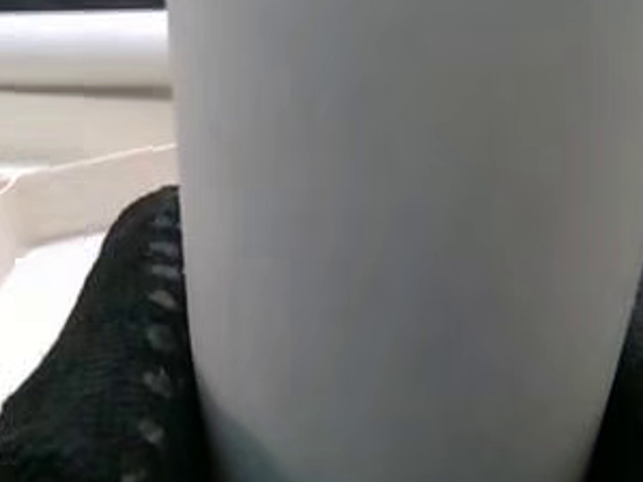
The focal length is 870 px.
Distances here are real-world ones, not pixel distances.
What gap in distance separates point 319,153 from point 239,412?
2.0 cm

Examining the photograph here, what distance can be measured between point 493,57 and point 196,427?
3.4cm

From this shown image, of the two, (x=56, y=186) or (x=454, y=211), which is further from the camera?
(x=56, y=186)

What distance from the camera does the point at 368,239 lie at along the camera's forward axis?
5.3cm

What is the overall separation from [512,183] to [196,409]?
1.15 inches

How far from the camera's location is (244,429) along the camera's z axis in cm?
6.1

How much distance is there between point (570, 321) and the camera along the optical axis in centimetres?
5.6

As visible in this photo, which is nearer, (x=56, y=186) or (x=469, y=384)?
(x=469, y=384)

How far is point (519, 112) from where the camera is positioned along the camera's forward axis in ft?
0.17

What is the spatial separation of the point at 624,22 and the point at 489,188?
0.01 meters

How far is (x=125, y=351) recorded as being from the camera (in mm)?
62

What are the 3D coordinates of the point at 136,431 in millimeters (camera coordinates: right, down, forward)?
(-12, 13, 58)

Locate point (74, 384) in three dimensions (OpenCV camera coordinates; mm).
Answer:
(-17, 10, 60)

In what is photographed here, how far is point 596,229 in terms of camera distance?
54 millimetres

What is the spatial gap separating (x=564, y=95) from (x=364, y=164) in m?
0.01

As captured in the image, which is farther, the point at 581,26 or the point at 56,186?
the point at 56,186

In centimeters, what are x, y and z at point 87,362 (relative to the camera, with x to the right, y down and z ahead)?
(-1.7, 0.9, 6.2)

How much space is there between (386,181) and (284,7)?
0.01 metres

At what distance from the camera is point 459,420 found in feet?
0.19

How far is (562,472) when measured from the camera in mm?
64

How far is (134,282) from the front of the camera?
69 mm
